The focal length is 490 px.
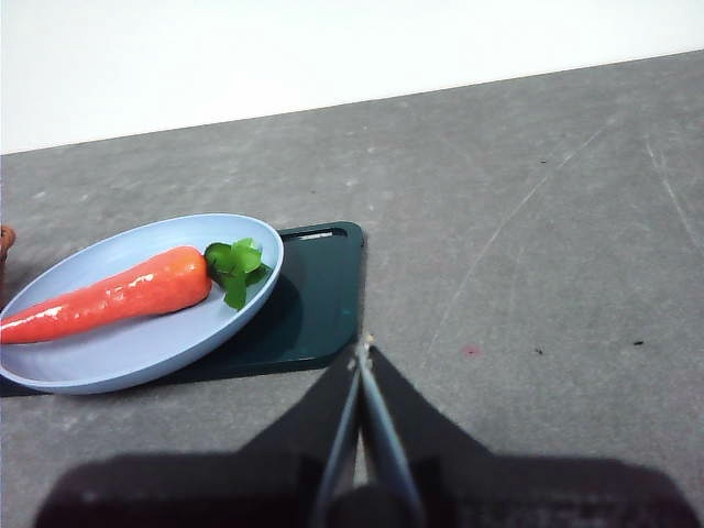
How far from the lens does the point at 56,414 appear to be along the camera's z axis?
0.994ft

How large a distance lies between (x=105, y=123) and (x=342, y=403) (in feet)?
2.734

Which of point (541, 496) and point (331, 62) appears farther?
point (331, 62)

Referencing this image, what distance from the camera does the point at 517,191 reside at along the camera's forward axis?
0.435 meters

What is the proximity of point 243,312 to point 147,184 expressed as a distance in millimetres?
370

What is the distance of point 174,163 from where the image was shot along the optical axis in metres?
0.648

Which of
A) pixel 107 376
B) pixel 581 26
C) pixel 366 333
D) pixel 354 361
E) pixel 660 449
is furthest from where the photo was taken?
pixel 581 26

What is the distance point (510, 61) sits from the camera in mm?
692

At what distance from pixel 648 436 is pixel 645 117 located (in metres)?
0.404

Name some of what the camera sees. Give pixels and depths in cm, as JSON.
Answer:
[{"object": "smooth blue plate", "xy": [132, 352], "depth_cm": 32.5}, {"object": "dark tray", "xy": [319, 297], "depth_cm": 34.9}]

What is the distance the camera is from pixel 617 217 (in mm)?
375

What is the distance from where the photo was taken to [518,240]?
0.373 metres

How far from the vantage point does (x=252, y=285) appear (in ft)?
1.117

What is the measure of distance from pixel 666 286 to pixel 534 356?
0.333 ft

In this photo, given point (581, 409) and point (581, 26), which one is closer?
point (581, 409)

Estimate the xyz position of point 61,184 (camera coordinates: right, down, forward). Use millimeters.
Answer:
(-390, -102, 650)

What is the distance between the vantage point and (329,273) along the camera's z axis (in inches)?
14.65

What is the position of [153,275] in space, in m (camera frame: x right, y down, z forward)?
(-0.139, 0.009, 0.333)
